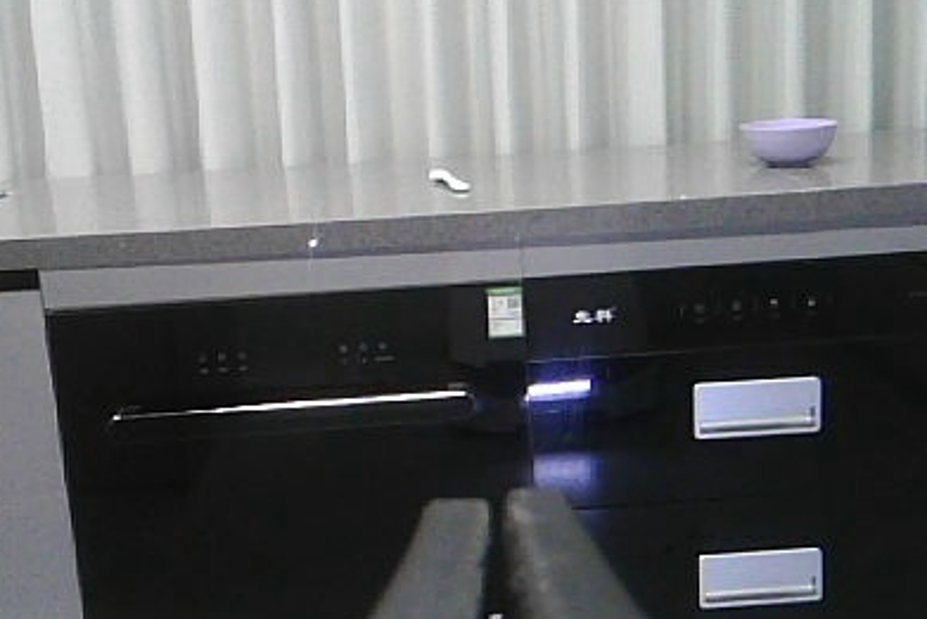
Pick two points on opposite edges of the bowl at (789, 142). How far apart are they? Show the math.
Real span ~ 10.7 cm
Opposite edges: (748, 142), (828, 142)
Apparent span = 828 - 748 = 80 px
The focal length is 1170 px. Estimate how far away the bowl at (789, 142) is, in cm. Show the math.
Distance = focal length * real span / apparent span = 1170 * 10.7 / 80 = 156.5 cm
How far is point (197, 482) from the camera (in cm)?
147.5
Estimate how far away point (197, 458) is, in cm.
146.8
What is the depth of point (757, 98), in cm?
207.1
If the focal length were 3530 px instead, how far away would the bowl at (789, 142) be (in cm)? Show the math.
Distance = focal length * real span / apparent span = 3530 * 10.7 / 80 = 472.1 cm
